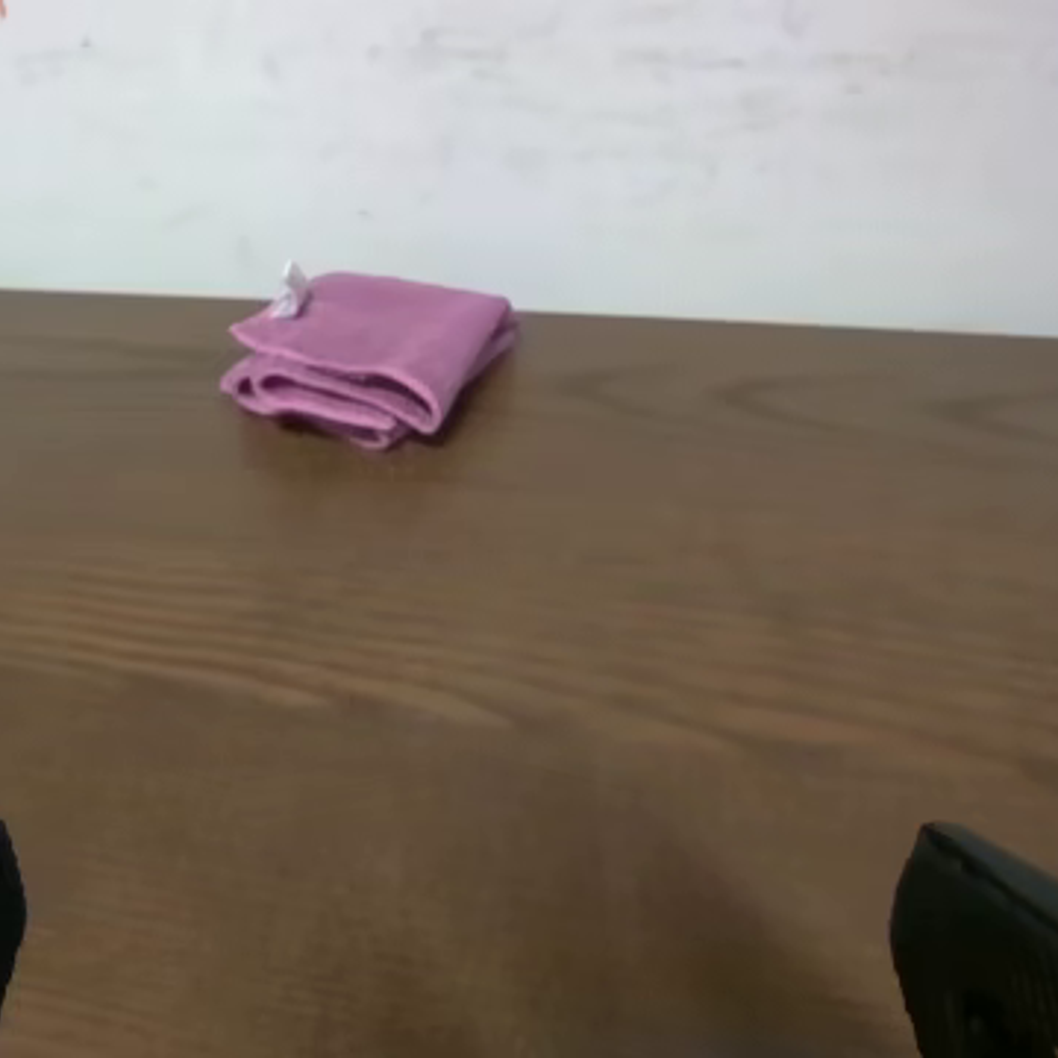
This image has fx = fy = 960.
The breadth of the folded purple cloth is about 11.9 cm.
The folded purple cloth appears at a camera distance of 46.4 cm.
